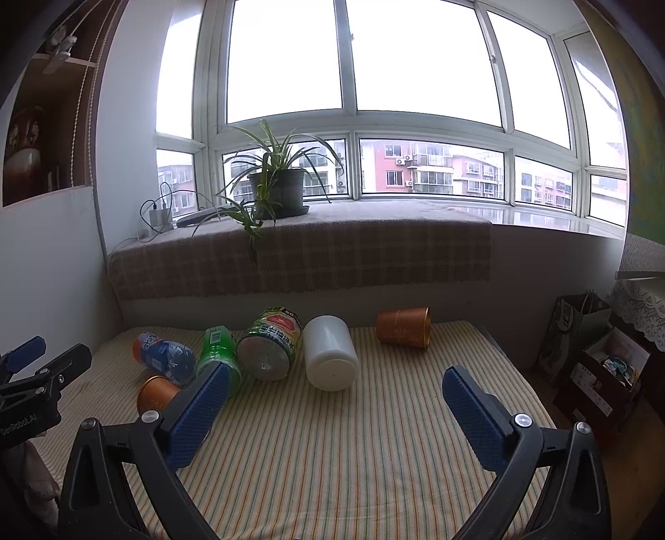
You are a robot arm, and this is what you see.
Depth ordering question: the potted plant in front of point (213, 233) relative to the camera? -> No.
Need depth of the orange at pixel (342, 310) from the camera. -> No orange in view.
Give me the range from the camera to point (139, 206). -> Around 60.2 centimeters.
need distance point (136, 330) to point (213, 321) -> Around 22.2 centimeters.
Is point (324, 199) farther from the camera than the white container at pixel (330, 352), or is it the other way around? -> Point (324, 199).
